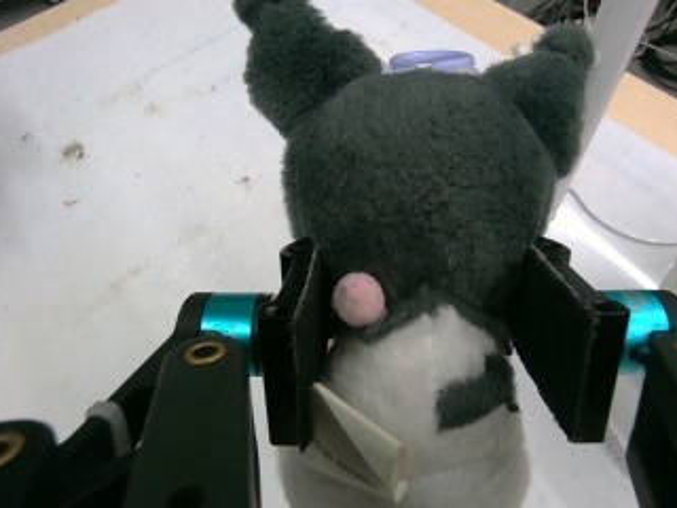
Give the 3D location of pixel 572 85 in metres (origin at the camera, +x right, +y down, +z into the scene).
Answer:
(0.047, -0.034, 0.088)

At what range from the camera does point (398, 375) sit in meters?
0.075

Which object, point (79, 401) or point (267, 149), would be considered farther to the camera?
point (267, 149)

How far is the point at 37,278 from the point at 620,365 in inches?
14.36

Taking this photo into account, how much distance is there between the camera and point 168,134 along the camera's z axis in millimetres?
391

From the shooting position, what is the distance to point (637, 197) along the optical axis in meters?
0.305

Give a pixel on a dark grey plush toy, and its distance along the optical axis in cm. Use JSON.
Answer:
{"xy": [422, 168], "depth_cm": 7.6}

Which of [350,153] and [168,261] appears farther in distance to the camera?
[168,261]

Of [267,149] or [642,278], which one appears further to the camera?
[267,149]

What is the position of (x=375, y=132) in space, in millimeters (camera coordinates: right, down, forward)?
(7, -21, 79)

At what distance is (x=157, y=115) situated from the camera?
405mm

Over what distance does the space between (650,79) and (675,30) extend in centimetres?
21.2

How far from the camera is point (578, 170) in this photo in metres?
0.323

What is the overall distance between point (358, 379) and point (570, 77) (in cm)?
7.2

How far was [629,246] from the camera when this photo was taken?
27.8 cm

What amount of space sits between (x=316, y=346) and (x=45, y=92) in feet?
1.557

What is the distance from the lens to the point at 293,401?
7.6 cm

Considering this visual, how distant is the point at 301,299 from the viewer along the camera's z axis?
0.250ft
